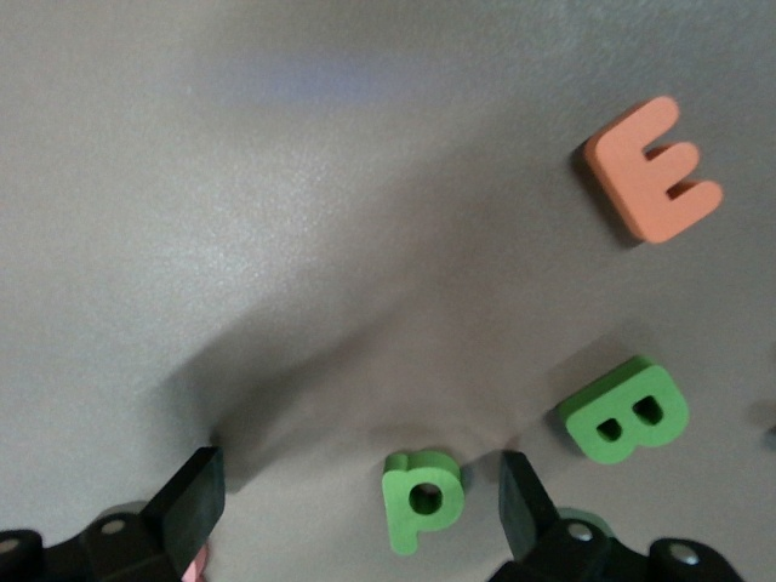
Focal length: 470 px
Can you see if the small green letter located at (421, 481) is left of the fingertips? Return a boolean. False
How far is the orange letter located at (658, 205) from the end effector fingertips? From the end effector fingertips to the orange letter located at (658, 205) it is 12 cm.
